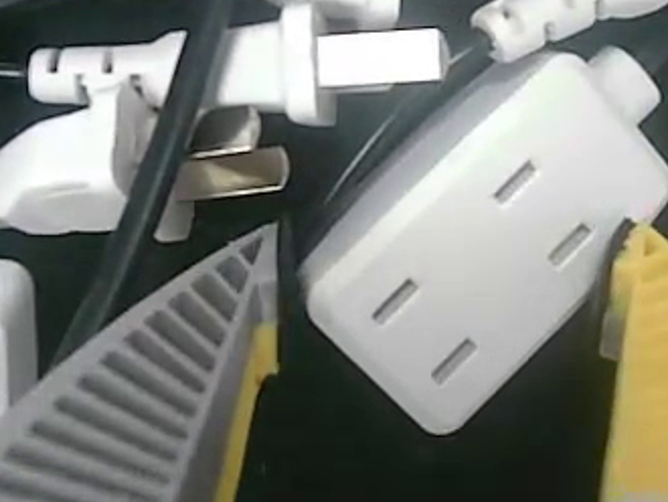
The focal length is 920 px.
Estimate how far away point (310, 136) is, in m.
0.131
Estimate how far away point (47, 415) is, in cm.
8.9
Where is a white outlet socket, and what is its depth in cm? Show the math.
Pixel: (480, 256)
Endpoints: (352, 362), (641, 73)
Apparent size = sqrt((641 - 352)**2 + (362 - 73)**2) = 409 px
Physical size ~ 5.3 cm
Distance = focal length * physical size / apparent size = 920 * 5.3 / 409 = 11.9 cm
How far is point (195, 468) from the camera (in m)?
0.089
